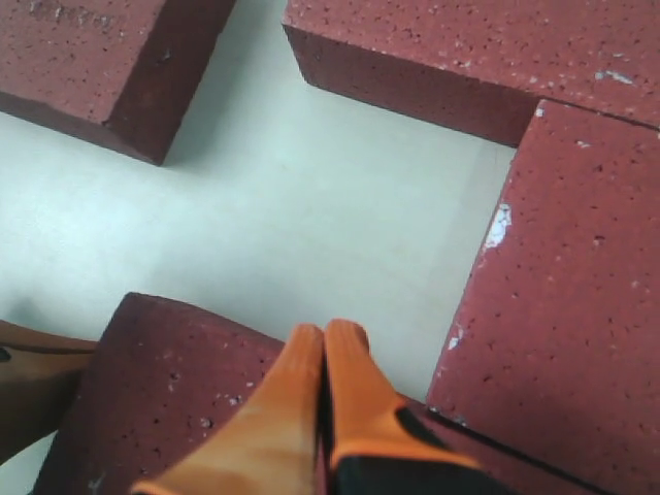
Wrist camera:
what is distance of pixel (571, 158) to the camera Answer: 18.2 cm
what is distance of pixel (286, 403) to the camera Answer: 8.1 cm
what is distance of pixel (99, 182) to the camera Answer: 26.6 cm
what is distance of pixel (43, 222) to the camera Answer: 26.6 cm
